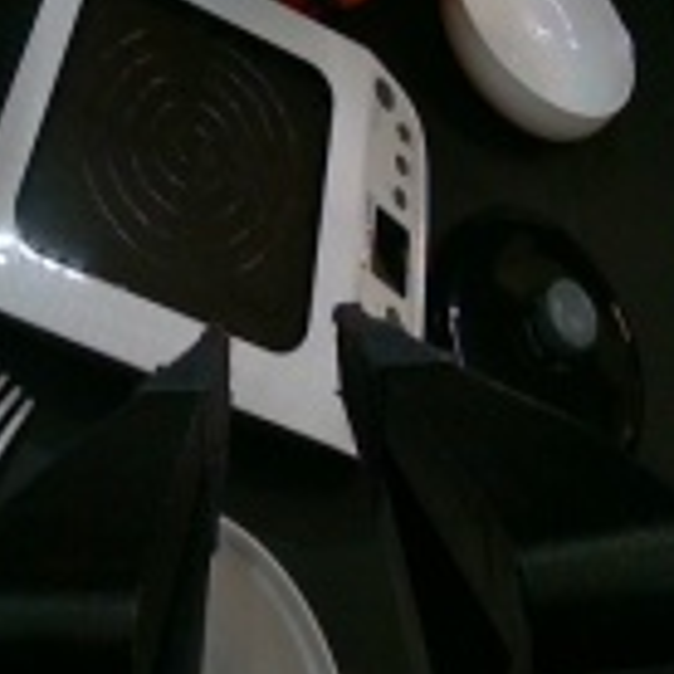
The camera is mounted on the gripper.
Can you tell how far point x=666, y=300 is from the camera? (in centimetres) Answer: 44.2 cm.
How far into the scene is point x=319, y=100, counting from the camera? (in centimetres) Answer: 33.8 cm.
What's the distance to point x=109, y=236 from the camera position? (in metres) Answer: 0.276 m.
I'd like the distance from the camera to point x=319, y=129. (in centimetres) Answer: 33.2 cm.
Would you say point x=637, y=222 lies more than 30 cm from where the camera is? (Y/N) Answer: Y.
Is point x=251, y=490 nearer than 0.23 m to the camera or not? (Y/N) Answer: N.
